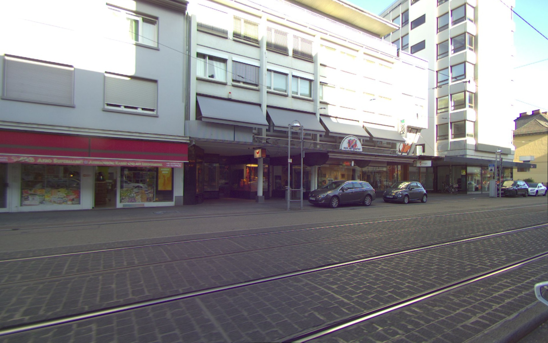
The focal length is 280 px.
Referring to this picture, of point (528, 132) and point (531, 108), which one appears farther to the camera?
point (531, 108)

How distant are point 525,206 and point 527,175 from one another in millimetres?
41419

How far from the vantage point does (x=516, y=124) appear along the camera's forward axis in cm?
5871

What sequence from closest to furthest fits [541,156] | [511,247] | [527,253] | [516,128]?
1. [527,253]
2. [511,247]
3. [541,156]
4. [516,128]

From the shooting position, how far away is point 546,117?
57882 mm

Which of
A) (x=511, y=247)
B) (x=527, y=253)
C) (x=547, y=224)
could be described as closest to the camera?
(x=527, y=253)

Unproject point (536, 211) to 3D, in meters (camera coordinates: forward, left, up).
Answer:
(12.59, -11.66, -1.63)

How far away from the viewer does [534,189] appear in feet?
102

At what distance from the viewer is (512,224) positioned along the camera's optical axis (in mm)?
9084

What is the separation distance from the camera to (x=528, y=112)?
58.5m

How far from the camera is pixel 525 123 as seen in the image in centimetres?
4753

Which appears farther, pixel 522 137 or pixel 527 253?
pixel 522 137

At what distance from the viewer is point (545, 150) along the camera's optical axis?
44.5m

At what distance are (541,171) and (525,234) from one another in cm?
5171

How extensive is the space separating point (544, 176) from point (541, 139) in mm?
5666

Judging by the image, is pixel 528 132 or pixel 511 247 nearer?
pixel 511 247

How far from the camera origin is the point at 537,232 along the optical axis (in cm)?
769

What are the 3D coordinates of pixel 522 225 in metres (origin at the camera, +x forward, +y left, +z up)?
(9.02, -7.90, -1.60)

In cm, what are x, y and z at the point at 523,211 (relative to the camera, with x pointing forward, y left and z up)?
(1282, -1126, -167)

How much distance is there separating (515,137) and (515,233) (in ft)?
173

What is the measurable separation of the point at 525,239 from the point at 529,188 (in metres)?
31.8

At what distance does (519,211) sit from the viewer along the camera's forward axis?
1286 cm

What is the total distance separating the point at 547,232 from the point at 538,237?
1.25m
